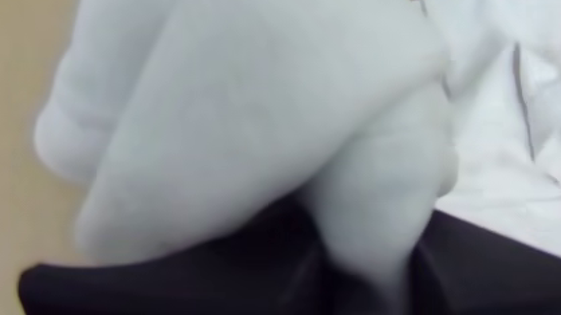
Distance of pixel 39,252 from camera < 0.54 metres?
Yes.
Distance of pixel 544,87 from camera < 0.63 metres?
Yes.
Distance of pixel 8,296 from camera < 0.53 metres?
Yes.
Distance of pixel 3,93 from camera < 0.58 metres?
Yes.
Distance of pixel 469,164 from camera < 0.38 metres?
Yes.
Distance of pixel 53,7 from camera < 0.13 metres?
No.
